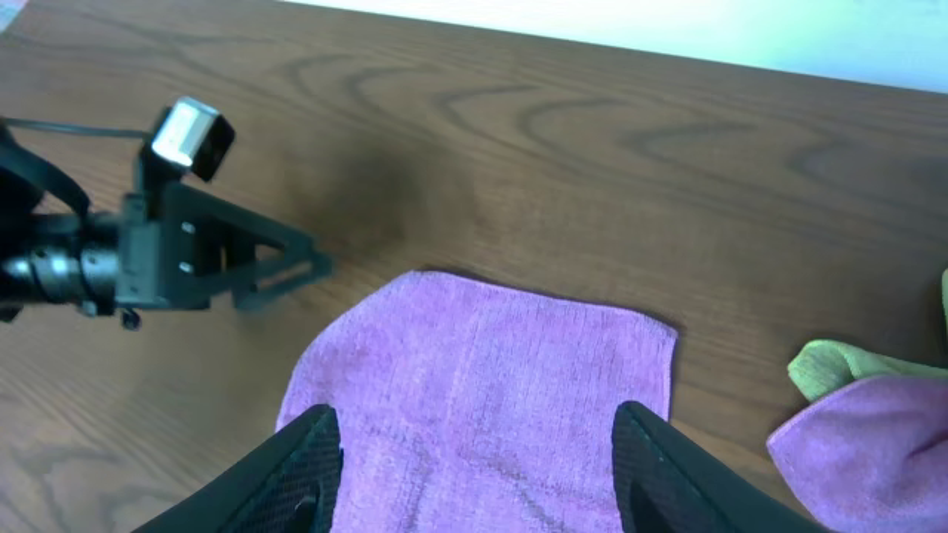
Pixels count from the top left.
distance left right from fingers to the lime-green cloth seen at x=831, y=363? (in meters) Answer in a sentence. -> The TCP must translate sideways to align with the lime-green cloth seen at x=831, y=363, by 0.249 m to the right.
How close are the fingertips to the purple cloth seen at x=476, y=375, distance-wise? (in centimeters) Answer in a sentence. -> The purple cloth seen at x=476, y=375 is located 29.8 cm from the end effector's fingertips.
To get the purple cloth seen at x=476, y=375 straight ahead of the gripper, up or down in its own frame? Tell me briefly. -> Go down.
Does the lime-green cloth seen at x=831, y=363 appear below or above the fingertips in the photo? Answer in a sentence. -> In the photo, the lime-green cloth seen at x=831, y=363 is above the fingertips.
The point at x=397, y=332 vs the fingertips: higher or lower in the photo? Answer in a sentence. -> In the photo, the point at x=397, y=332 appears higher than the fingertips.
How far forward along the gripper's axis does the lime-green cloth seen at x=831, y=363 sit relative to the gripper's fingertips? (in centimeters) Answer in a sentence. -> Looking down the gripper's axis, the fingertips are behind the lime-green cloth seen at x=831, y=363 by 20.1 cm.
